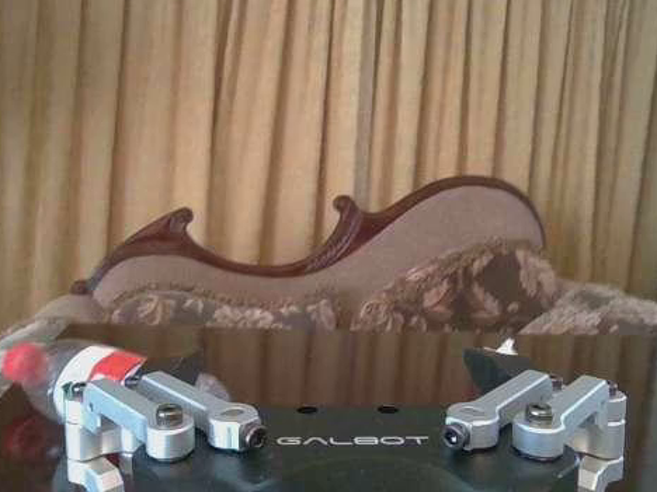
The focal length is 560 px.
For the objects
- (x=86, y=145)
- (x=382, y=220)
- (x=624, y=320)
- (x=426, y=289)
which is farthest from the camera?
(x=86, y=145)

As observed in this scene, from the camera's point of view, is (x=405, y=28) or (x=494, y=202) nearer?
(x=494, y=202)

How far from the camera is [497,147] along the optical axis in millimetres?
2686

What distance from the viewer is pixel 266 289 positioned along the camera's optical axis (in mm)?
1849

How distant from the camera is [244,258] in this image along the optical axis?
2.421 meters

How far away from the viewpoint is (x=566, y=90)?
9.050 feet

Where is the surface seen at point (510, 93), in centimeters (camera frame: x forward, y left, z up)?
(266.0, -87.0, 73.6)

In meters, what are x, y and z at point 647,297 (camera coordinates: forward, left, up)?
(2.899, -1.639, -0.266)

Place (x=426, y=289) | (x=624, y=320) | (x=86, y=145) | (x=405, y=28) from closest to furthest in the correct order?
(x=624, y=320) < (x=426, y=289) < (x=86, y=145) < (x=405, y=28)

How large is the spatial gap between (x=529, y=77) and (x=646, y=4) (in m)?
0.771

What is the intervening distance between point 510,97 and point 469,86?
21.1 centimetres

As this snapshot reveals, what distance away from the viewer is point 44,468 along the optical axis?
0.364 meters

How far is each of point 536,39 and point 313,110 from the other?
1.162 m

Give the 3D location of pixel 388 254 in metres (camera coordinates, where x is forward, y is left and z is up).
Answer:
(1.968, -0.209, -0.028)

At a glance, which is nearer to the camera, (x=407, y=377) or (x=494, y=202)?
(x=407, y=377)

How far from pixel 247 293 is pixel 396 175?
107.7 cm

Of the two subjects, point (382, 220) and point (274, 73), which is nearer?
point (382, 220)

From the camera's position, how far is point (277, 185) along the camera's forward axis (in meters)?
2.458

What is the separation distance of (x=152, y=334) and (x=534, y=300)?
143.7 centimetres

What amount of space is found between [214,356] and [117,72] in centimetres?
196.6

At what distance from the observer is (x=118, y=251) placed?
1.797 m

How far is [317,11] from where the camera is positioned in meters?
2.385

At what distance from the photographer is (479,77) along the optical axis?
2.632m
